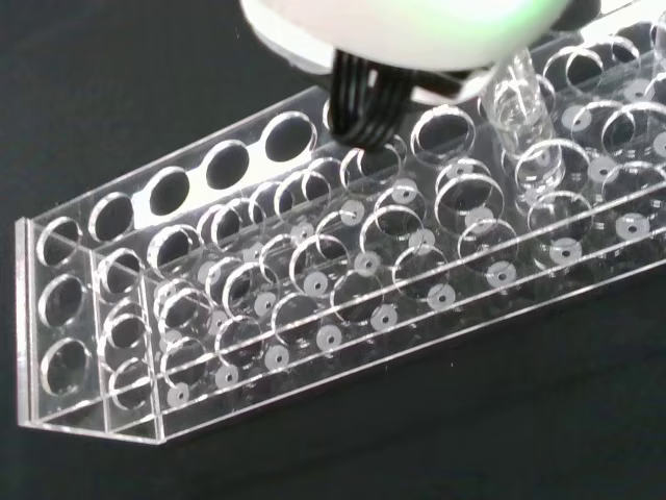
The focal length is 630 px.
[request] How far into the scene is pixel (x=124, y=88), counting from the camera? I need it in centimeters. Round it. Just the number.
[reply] 36
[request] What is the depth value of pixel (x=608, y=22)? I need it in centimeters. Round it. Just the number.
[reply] 21
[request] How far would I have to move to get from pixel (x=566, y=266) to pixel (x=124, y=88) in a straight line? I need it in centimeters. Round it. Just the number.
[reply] 26
